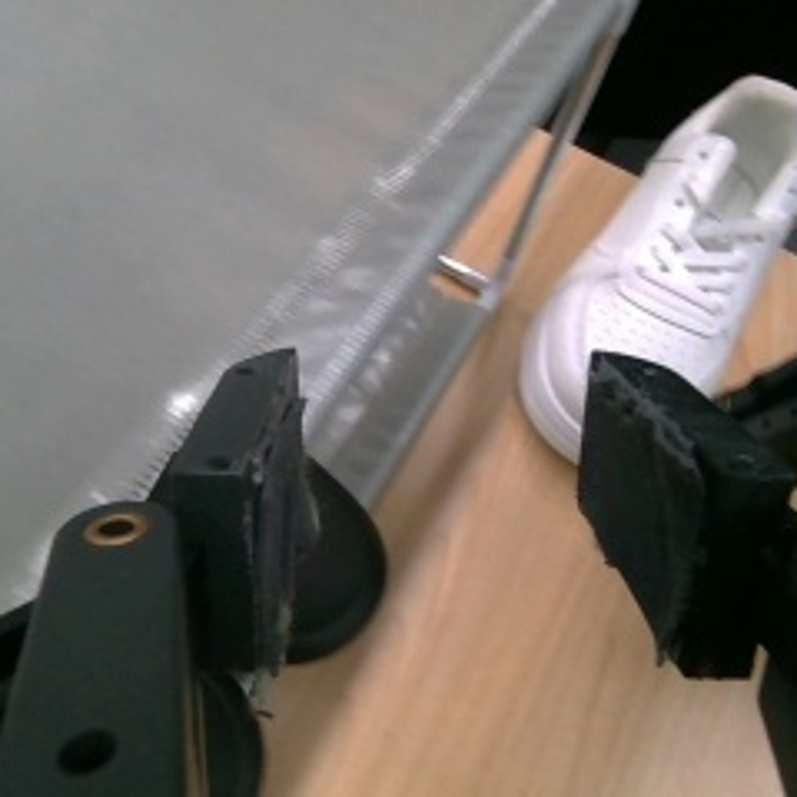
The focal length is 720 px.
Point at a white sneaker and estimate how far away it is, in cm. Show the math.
Location: (659, 290)
Endpoints: (612, 223), (741, 316)
Apparent size = √((741 - 612)² + (316 - 223)²) = 159 px
True size ≈ 9.0 cm
Distance = focal length · true size / apparent size = 720 · 9.0 / 159 = 40.8 cm
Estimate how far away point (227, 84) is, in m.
0.218
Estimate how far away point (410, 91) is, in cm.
23.1
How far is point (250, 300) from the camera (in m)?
0.189
